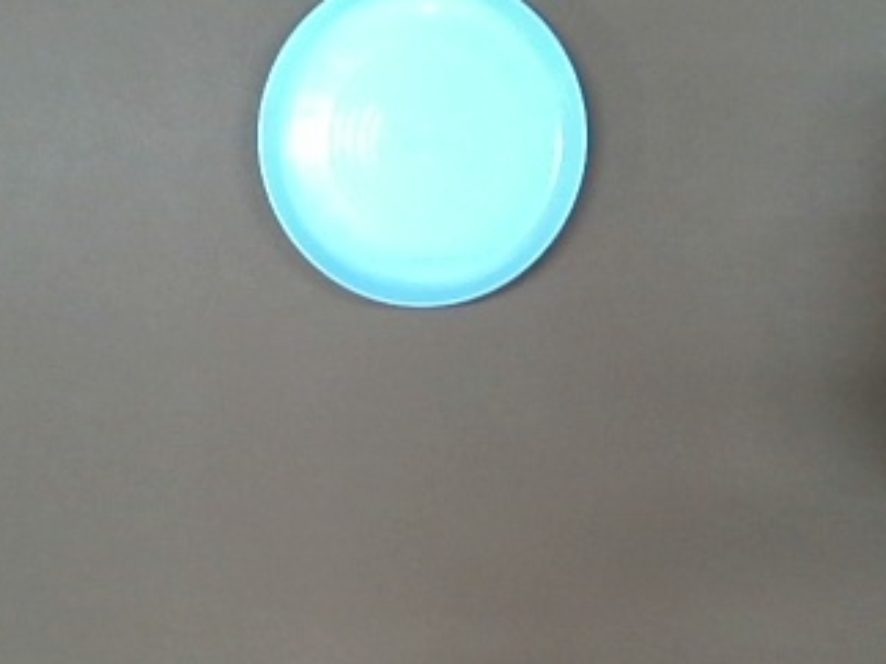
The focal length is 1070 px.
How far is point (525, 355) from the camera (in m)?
0.639
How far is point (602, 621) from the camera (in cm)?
67.1
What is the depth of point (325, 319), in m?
0.639
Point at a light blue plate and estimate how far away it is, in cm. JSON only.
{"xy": [423, 102], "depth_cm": 60.4}
